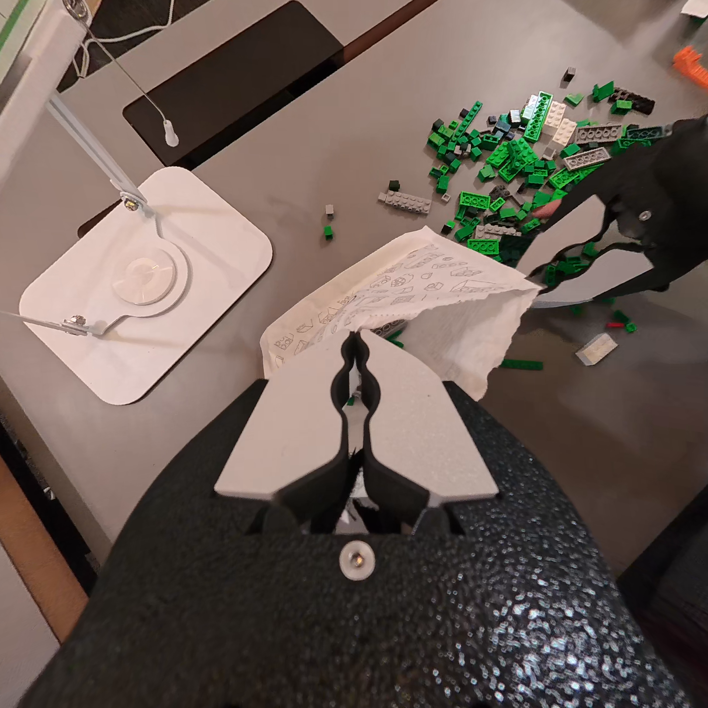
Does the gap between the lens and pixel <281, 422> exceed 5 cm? yes
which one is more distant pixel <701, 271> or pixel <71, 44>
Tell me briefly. Looks like pixel <701, 271>.
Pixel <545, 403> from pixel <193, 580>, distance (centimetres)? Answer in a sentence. My estimate is 32.4 cm.
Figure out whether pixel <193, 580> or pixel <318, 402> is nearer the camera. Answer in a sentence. Pretty sure it's pixel <193, 580>.
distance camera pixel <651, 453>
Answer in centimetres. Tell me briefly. 28.3 cm from the camera.
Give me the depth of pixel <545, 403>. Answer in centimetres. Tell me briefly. About 29.0 cm from the camera.
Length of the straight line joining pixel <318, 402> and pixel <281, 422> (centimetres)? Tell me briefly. About 1.2 cm.
